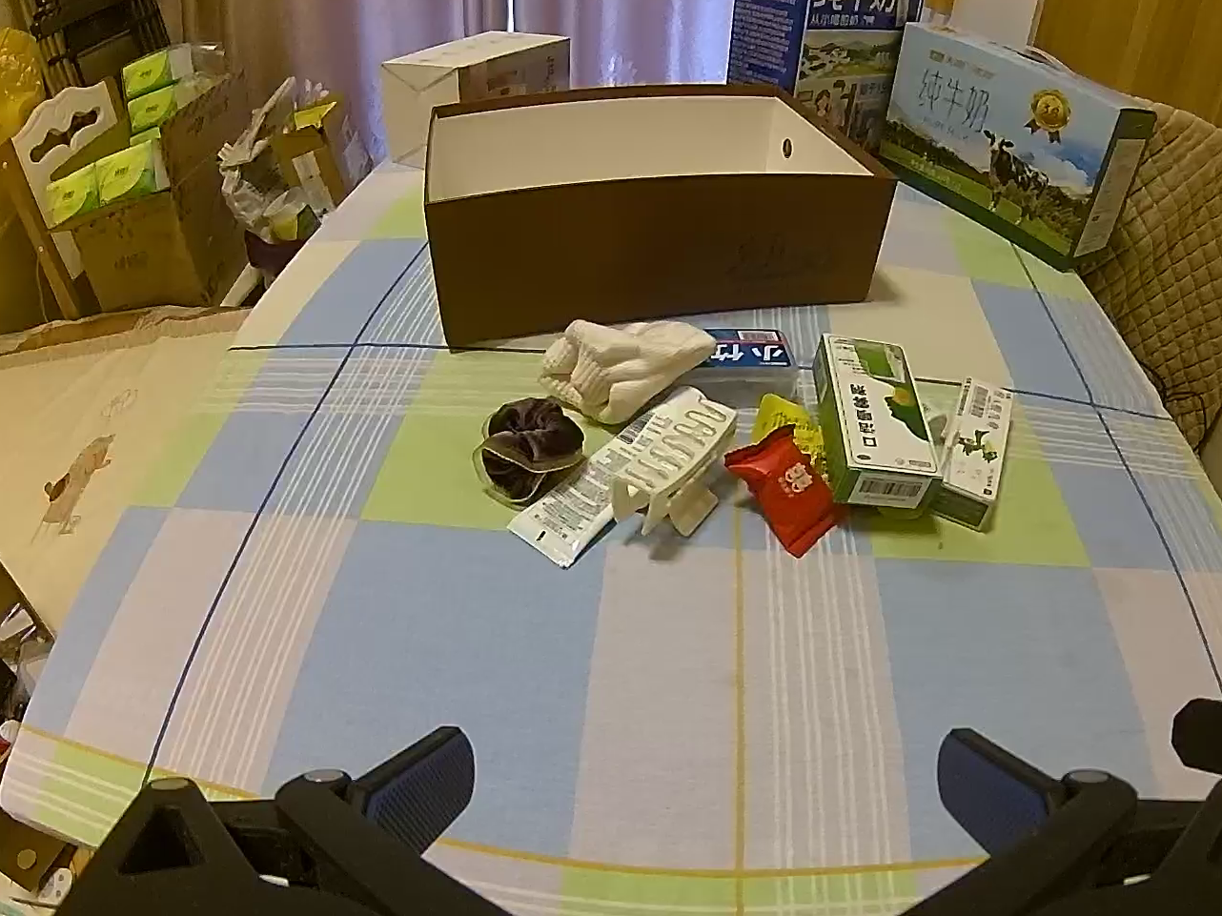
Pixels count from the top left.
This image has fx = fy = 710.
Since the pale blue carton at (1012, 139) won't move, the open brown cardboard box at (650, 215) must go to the right in the image to meet it.
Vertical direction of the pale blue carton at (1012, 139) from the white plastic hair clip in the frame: up
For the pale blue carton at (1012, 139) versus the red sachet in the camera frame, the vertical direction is up.
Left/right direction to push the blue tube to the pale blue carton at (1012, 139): right.
